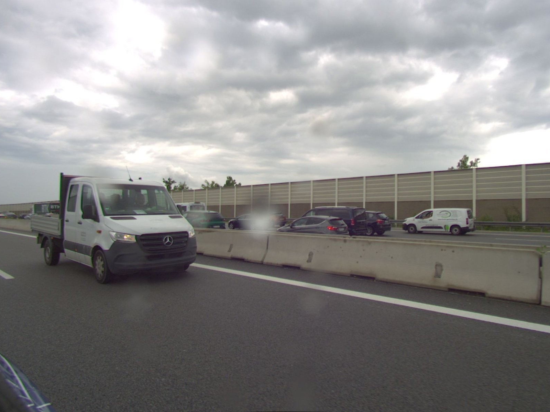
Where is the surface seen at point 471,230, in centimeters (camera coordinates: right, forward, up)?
(1279, 2181, -156)

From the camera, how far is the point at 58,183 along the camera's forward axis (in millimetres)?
11234

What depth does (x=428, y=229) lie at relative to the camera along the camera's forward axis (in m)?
23.6

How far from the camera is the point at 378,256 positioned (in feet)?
23.0

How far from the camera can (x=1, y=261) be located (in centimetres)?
1046

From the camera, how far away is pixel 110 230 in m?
9.15

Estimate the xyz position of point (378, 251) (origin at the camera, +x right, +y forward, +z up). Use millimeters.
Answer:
(2168, 7040, -927)

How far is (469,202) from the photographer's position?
33.0m

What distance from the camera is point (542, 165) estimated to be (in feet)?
95.8

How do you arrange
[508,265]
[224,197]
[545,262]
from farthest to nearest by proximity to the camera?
[224,197]
[508,265]
[545,262]

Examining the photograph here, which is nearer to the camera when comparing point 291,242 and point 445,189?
point 291,242

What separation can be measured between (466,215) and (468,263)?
18.6m

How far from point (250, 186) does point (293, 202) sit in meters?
9.38

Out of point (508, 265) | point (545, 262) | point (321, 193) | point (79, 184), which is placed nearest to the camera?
point (545, 262)

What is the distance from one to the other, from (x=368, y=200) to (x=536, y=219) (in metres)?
16.5

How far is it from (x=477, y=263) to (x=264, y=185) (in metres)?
47.6

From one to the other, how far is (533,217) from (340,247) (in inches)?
1198

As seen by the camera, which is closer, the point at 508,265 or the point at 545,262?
the point at 545,262

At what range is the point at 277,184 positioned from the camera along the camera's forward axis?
51002 millimetres

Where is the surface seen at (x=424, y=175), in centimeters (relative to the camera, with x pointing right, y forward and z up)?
(1607, 3623, 322)

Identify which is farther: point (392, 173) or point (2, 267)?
point (392, 173)

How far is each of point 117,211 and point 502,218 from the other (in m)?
33.1

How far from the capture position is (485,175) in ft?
106
